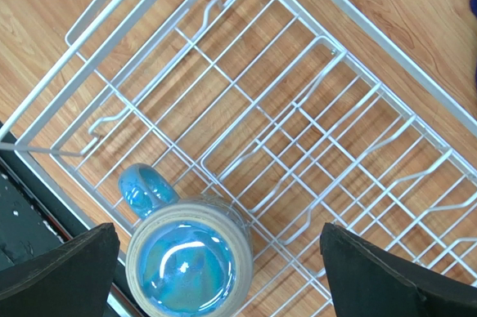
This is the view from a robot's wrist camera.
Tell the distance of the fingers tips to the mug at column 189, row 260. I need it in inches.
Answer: 3.3 inches
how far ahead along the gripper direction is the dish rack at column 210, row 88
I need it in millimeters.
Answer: 243 millimeters
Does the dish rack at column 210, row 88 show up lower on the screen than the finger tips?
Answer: No
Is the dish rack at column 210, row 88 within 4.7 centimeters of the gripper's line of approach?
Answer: No
